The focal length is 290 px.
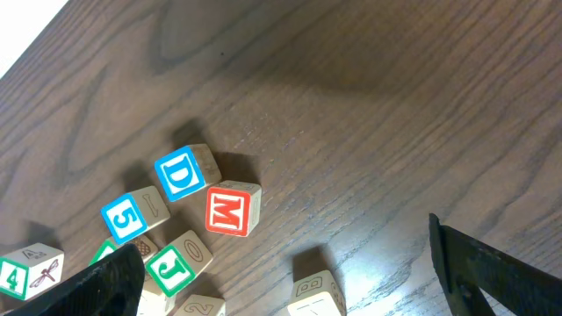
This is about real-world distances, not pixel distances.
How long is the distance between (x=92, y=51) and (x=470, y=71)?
28.3 cm

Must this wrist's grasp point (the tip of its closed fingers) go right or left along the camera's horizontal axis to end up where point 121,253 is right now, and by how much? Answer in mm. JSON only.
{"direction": "left", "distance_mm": 47}

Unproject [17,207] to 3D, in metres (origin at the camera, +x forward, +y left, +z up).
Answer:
(0.260, 0.241, -0.047)

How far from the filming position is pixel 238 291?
0.734ft

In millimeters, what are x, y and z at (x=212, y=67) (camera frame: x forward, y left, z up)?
(214, 50, 68)

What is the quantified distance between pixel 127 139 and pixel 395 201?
0.213m

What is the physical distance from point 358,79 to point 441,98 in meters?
0.055

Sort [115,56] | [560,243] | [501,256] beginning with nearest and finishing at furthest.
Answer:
[501,256], [560,243], [115,56]

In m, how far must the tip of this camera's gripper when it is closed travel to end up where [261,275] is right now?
0.137

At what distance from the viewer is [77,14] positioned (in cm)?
23.3

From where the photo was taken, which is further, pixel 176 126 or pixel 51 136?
pixel 51 136

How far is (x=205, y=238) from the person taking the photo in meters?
0.226

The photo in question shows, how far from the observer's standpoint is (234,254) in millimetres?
222

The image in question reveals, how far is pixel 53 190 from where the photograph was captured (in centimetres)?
25.1

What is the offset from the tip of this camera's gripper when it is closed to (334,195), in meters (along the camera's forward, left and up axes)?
(0.109, -0.040, 0.007)

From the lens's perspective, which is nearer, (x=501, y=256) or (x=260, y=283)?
(x=501, y=256)

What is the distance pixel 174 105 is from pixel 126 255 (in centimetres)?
15.7

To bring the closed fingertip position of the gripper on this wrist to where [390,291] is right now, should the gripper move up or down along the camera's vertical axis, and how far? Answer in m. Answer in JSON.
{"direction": "down", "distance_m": 0.061}

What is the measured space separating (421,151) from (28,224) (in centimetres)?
33.9

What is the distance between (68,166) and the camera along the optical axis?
0.246 metres

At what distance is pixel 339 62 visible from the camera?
19.6 centimetres

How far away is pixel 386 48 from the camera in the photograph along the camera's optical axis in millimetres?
190

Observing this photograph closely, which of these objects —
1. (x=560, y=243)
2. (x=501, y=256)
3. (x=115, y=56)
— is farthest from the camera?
(x=115, y=56)

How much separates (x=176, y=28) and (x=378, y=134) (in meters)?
0.171

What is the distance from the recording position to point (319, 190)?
0.674 feet

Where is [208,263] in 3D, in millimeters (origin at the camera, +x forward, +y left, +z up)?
(218, 54, -82)

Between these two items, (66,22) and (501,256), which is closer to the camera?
(501,256)
